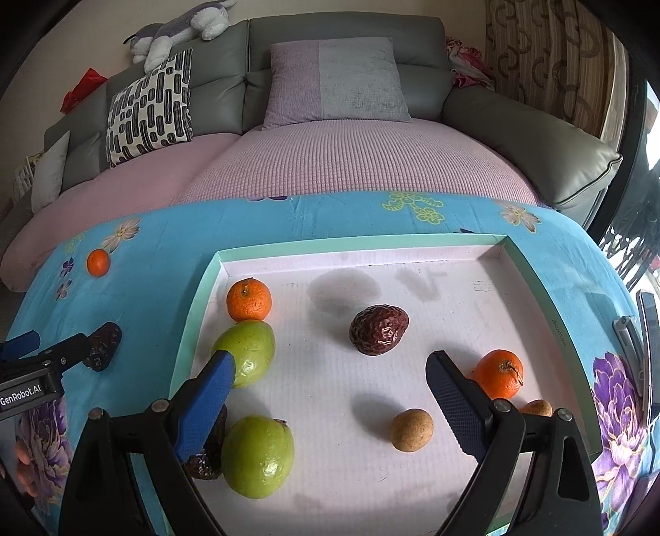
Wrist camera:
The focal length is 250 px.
nearer item, the small brown fruit at pixel (411, 430) vs the tray at pixel (363, 243) = small brown fruit
nearer item, the spot at pixel (156, 407) vs the spot at pixel (174, 139) = spot at pixel (156, 407)
nearer item, the spot at pixel (211, 233) vs the spot at pixel (179, 374) = spot at pixel (179, 374)
nearer item, the spot at pixel (275, 180) vs the spot at pixel (251, 472) = spot at pixel (251, 472)
camera depth of the spot at pixel (156, 273) (meters) = 0.230
